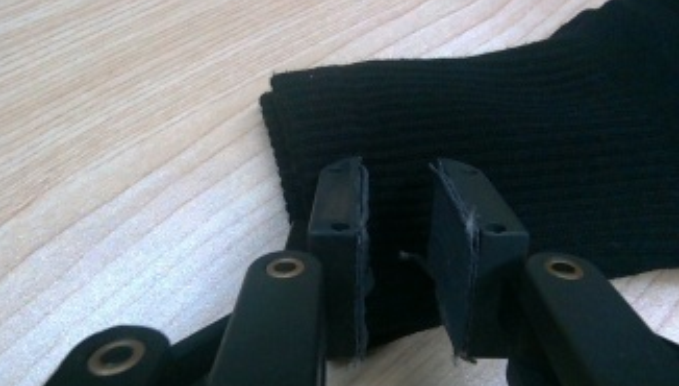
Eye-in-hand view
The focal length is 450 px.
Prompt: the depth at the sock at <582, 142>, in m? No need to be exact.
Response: approximately 0.11 m

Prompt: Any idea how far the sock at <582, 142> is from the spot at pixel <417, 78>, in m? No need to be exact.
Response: approximately 0.05 m

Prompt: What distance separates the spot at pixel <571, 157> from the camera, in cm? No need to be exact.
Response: approximately 11 cm

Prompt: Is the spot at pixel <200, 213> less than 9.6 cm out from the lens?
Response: no

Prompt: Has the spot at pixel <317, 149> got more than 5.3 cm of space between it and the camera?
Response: yes

